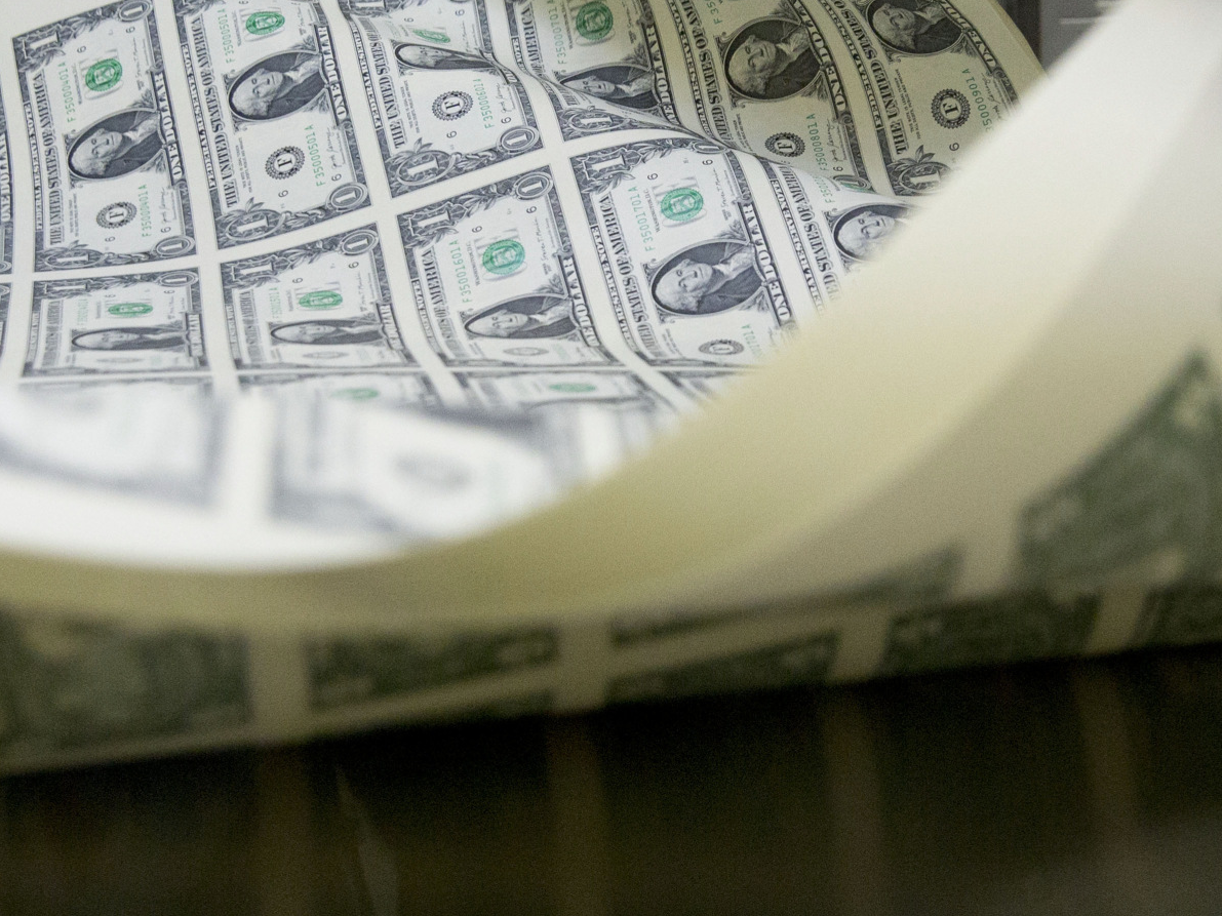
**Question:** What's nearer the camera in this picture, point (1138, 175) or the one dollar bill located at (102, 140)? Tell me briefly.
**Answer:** Point (1138, 175), by the look of it.

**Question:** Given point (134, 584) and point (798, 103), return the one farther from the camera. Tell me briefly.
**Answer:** My answer is point (798, 103).

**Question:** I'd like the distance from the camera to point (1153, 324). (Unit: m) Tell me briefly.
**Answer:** The camera is 0.632 meters from point (1153, 324).

